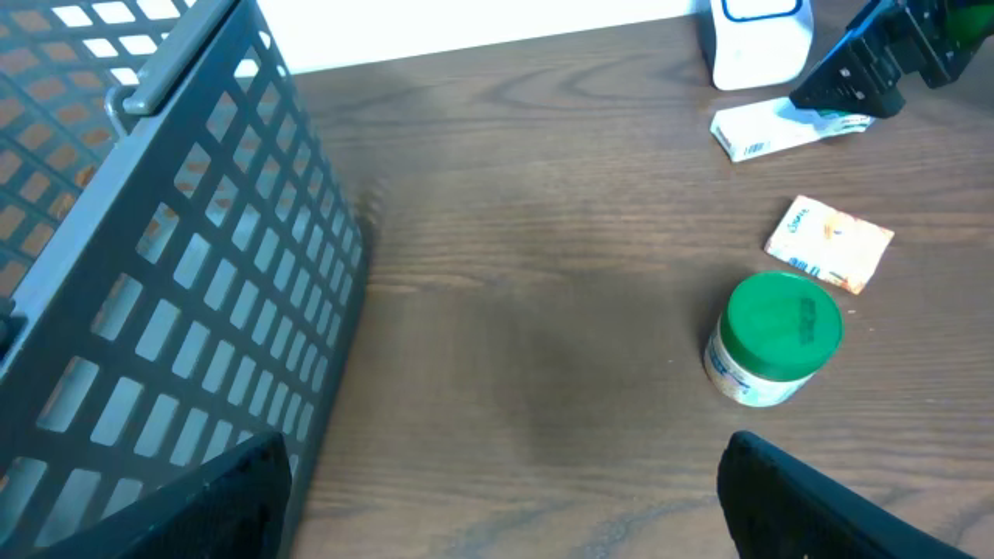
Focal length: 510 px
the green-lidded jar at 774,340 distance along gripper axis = 18.0 cm
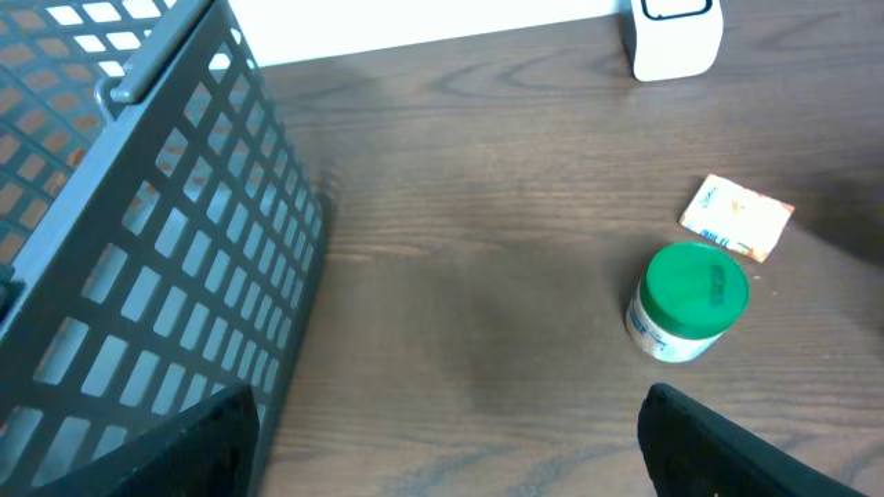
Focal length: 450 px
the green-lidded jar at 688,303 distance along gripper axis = 18.6 cm
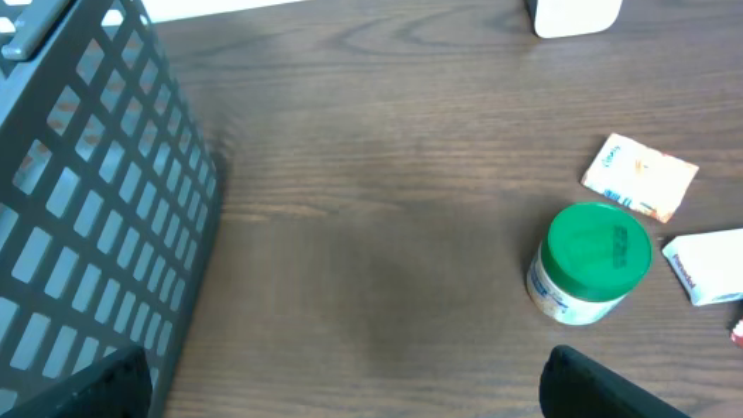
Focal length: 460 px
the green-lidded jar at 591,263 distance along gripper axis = 18.7 cm
